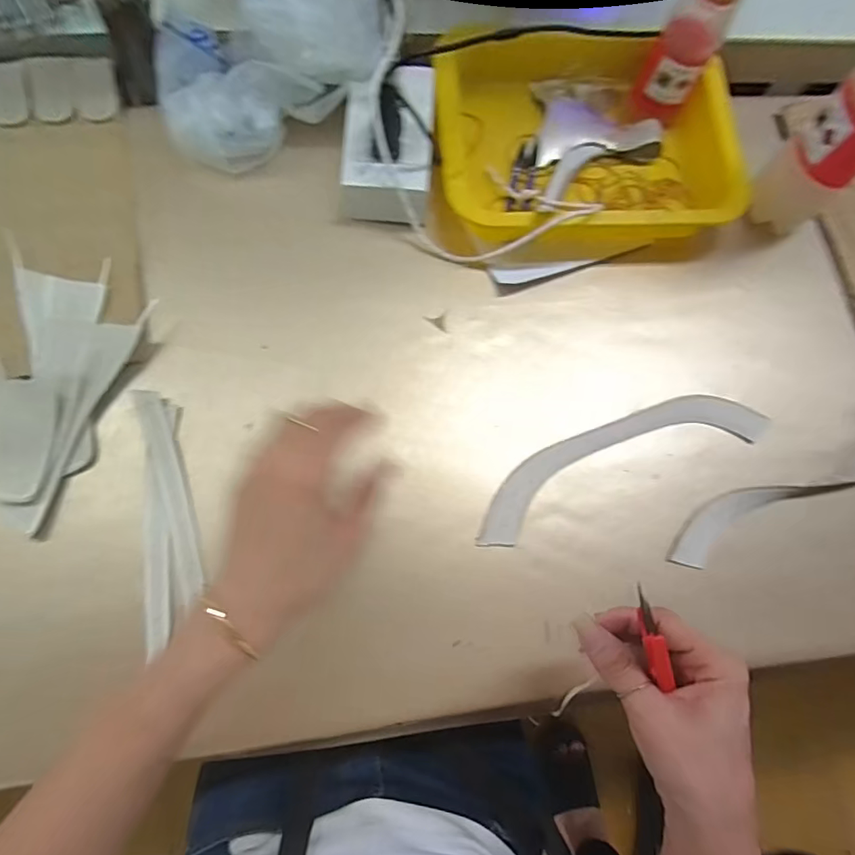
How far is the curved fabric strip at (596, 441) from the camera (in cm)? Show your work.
Edges: (475, 544), (768, 418)
Physical size ≈ 26.1 cm
Size in the image = √((768 - 475)² + (544 - 418)²) = 319 px
Focal length ≈ 490 px
Distance from the camera = focal length × physical size / size in the image = 490 × 26.1 / 319 = 40.1 cm
